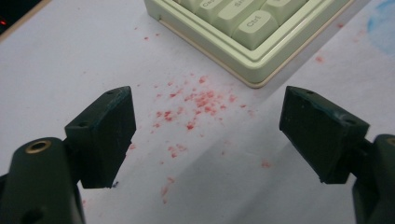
Report the depth value at the spot at <83, 140>. Report lengths in cm. 7.1cm
What's the camera depth reading for the spot at <309, 125> (cm)? 9.0cm
What is the depth value of the spot at <345, 128> (cm)? 7.2cm
Estimate the distance between the camera and the spot at <94, 156>. Report lengths in cm. 7.4cm
What's the depth to the spot at <325, 133> (cm)? 8.1cm
Is the spot at <23, 155> out past 3cm from the camera? Write 1 for yes and 0 for no. 1
What distance is the spot at <329, 147> from the camera at (cm)? 7.9cm
Could you work out the distance between the spot at <345, 128> and the spot at <309, 125> (cm)? 1.8cm
